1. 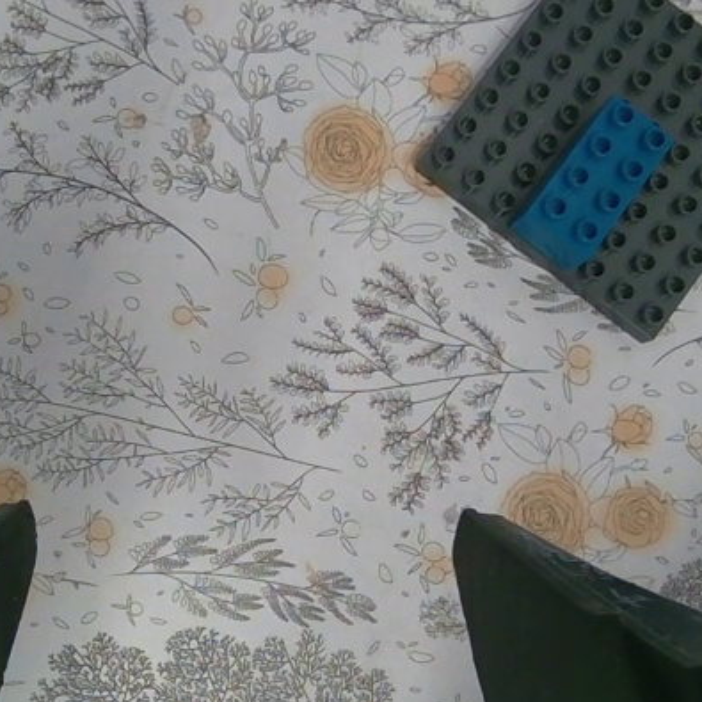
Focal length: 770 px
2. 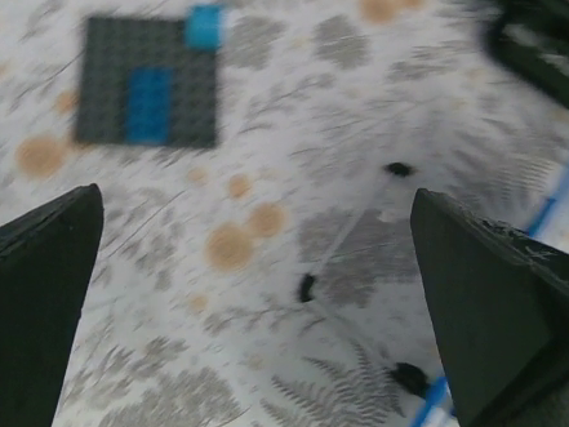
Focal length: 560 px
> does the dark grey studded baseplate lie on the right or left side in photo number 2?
Left
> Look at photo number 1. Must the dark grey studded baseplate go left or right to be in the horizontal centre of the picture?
Left
